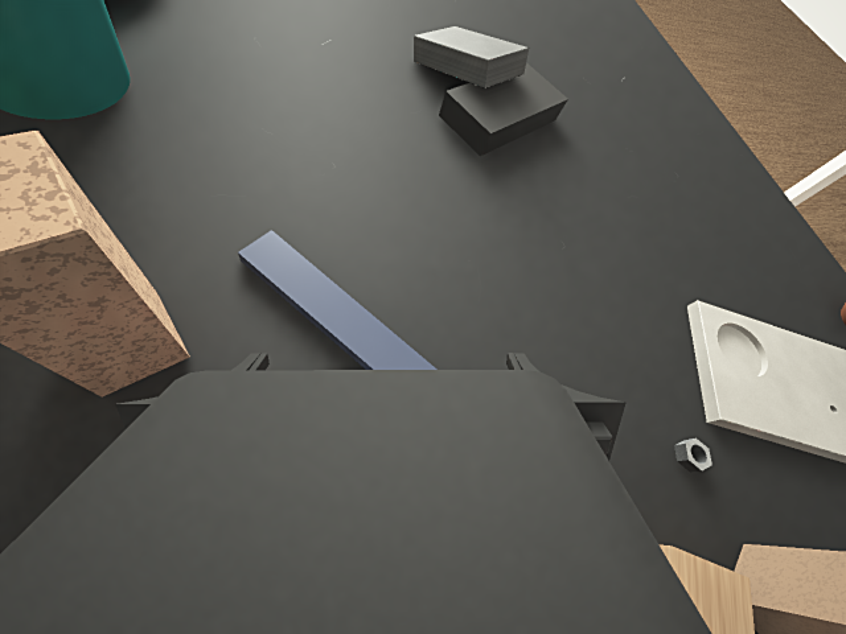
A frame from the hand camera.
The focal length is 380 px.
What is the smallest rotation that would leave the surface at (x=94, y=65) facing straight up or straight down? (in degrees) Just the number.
86
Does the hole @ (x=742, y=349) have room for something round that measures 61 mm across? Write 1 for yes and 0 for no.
0
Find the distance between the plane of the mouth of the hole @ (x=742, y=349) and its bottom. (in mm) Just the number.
4
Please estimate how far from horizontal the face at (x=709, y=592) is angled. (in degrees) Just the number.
0
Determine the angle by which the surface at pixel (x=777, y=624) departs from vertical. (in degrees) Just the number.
0
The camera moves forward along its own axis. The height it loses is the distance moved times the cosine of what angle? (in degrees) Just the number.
30
